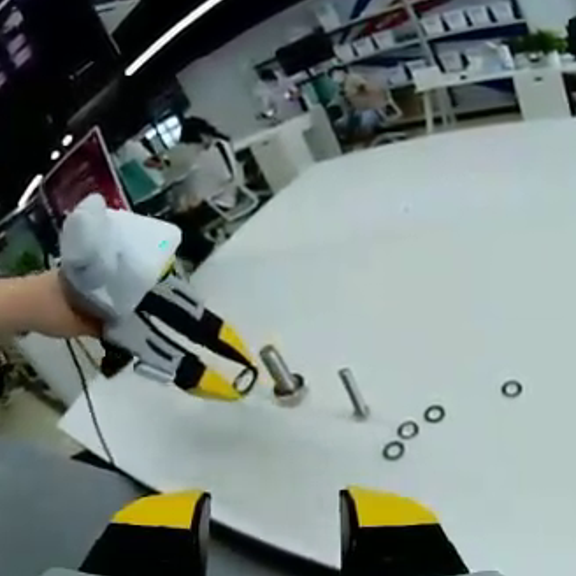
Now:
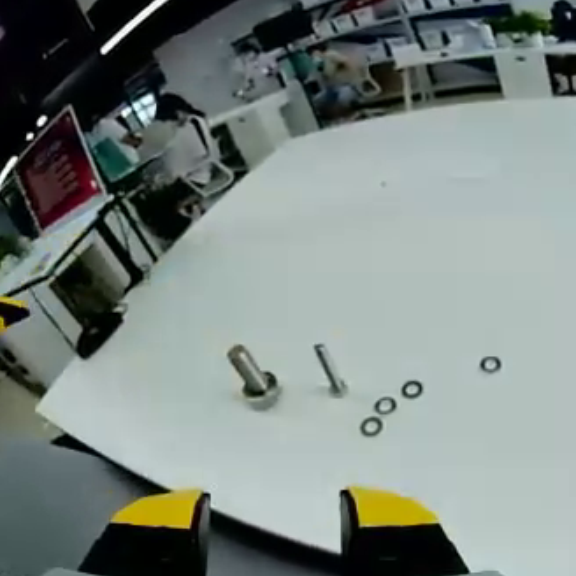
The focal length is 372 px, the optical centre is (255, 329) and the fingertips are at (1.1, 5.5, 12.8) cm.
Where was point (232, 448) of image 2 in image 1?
[253, 470]
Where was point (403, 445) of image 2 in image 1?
[425, 468]
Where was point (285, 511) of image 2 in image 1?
[296, 531]
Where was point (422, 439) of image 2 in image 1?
[444, 462]
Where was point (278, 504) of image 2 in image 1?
[292, 526]
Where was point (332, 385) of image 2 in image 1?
[356, 409]
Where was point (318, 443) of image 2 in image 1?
[340, 466]
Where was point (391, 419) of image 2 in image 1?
[414, 443]
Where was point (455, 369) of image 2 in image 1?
[476, 393]
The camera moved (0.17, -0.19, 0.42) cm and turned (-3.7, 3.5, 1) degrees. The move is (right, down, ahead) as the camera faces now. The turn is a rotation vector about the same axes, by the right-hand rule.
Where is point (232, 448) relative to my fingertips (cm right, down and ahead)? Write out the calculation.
In image 1: (253, 470)
Lens distortion: small
Without the rotation = (253, 470) rotated by (3.7, -3.5, -1) degrees = (233, 444)
Shift in y = 444 − 448 = -4 px, too small to triangulate
Estimated depth ≈ 34.1 cm
Right of the camera ≈ -2.1 cm
Down from the camera ≈ 11.4 cm
Offset = (right, down, depth) − fingertips = (-2.1, 11.4, 34.1) − (1.1, 5.5, 12.8) = (-3.2, 5.9, 21.3) cm
Would closing now pinch that exact spot? no
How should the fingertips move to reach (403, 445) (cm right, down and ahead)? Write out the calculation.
In image 1: (425, 468)
Lens distortion: too large to triangulate
Estimated depth ≈ 26.8 cm
Right of the camera ≈ 11.7 cm
Down from the camera ≈ 9.2 cm
Offset = (right, down, depth) − fingertips = (11.7, 9.2, 26.8) − (1.1, 5.5, 12.8) = (10.6, 3.7, 14.0) cm
Would closing now pinch that exact spot? no
